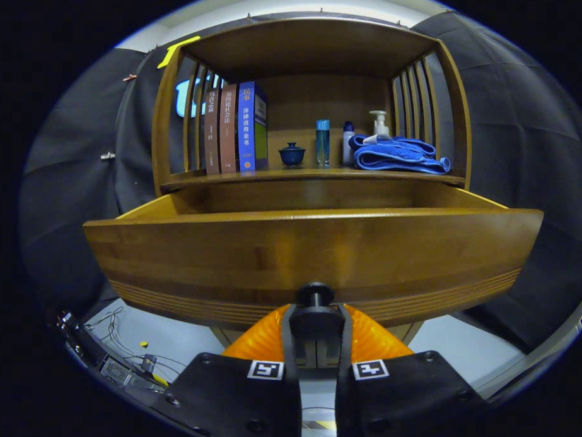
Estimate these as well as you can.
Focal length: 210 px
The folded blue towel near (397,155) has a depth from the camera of 306 millimetres.
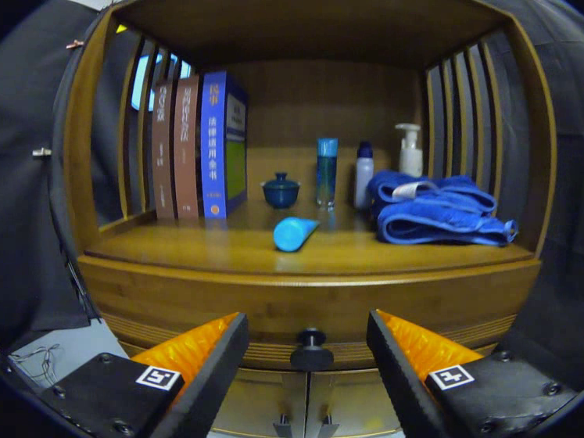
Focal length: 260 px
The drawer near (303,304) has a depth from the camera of 208 millimetres.
